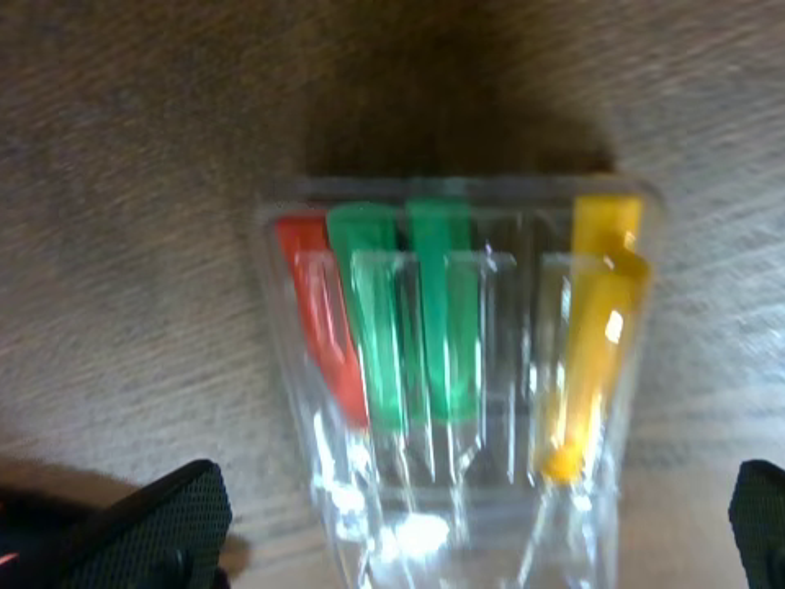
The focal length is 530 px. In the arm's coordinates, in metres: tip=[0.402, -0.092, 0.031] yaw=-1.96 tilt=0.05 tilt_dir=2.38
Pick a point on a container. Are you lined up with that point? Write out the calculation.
Container: at (457, 287)
Spot straight below the gripper: (475, 377)
Gap right in the image ~ -0.004 m
Gap up in the image ~ 0.025 m
Image right, in the arm's axes = (cos(yaw), sin(yaw)) = (cos(-1.96), sin(-1.96)) = (-0.379, -0.925)
Image up, in the arm's axes = (-sin(yaw), cos(yaw)) = (0.925, -0.379)
Move = gap right * image right + gap up * image up = -0.004 * (-0.379, -0.925) + 0.025 * (0.925, -0.379) = (0.025, -0.006) m
Target = tip + move = (0.402, -0.092) + (0.025, -0.006) = (0.427, -0.098) m
Distance to move = sqrt(0.025**2 + (-0.006)**2) = 0.026 m
Lined up (within 0.02 m)? 0.026 >= 0.02, so no
